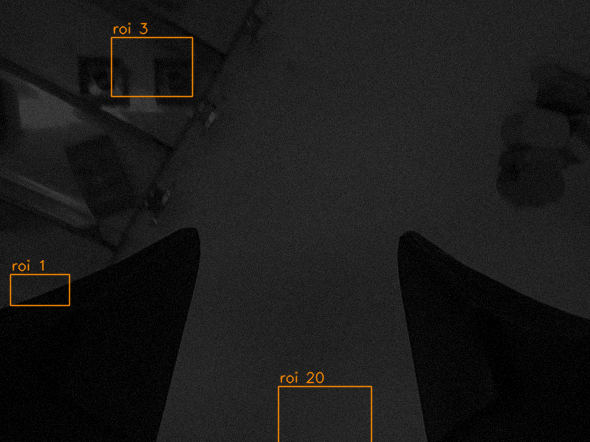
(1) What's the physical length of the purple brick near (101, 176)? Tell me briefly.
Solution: That's around 61 mm.
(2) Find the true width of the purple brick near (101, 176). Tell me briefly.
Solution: Somewhere near 34 mm.
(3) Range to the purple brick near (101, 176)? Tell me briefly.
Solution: The purple brick near (101, 176) sits about 316 mm away.
